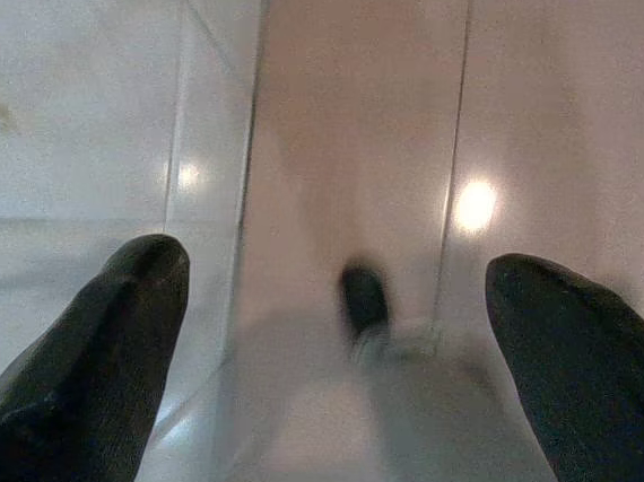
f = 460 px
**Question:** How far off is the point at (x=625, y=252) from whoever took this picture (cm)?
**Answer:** ~63.6 cm.

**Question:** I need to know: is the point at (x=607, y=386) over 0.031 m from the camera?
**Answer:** Yes.

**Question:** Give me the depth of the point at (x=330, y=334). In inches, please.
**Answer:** ~25.5 in.

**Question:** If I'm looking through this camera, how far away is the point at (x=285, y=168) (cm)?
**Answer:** ~64.7 cm.

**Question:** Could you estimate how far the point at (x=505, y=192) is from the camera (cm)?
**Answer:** ~64.0 cm.

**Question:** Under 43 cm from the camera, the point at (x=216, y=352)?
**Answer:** No.

